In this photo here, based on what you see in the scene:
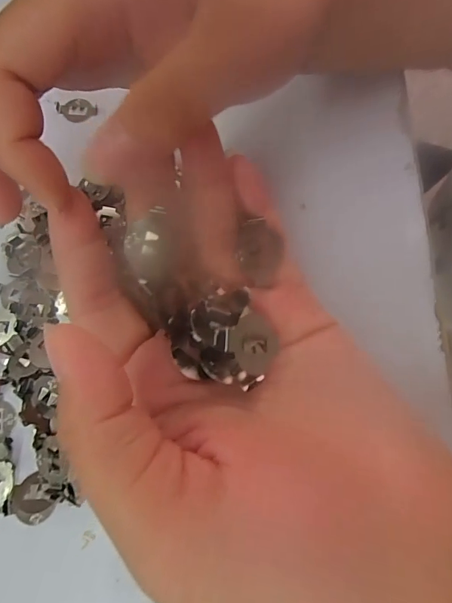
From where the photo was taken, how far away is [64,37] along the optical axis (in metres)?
0.100

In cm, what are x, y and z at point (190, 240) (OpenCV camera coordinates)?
(-1.1, -2.0, 13.1)

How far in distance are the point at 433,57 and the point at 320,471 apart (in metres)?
0.246

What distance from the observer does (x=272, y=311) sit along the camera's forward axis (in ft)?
0.442

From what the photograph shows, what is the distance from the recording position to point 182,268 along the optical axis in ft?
0.426

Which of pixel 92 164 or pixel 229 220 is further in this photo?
pixel 229 220

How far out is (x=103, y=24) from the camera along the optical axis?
10.2 centimetres

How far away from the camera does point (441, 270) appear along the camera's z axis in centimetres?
26.7

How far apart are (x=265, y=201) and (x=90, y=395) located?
0.268ft

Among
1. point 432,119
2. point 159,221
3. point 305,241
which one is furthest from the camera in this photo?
point 432,119

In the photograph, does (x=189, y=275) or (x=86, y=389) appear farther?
(x=189, y=275)

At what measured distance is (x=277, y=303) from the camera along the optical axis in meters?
0.137

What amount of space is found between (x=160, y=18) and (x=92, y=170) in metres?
0.046

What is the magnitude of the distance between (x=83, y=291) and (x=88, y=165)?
40 millimetres

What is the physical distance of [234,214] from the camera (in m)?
0.134

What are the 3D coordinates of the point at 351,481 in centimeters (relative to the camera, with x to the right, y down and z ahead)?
(2.8, 4.0, 10.5)

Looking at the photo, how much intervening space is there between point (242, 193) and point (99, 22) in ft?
0.209

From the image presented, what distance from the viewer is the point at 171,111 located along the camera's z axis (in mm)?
104

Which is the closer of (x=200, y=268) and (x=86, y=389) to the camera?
(x=86, y=389)

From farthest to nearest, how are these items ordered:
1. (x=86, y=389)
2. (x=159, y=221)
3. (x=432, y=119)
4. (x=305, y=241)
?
(x=432, y=119) → (x=305, y=241) → (x=159, y=221) → (x=86, y=389)

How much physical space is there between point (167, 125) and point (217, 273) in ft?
0.158

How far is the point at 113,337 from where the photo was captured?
0.416ft

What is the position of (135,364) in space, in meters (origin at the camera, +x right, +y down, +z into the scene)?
(-0.026, 0.017, 0.120)
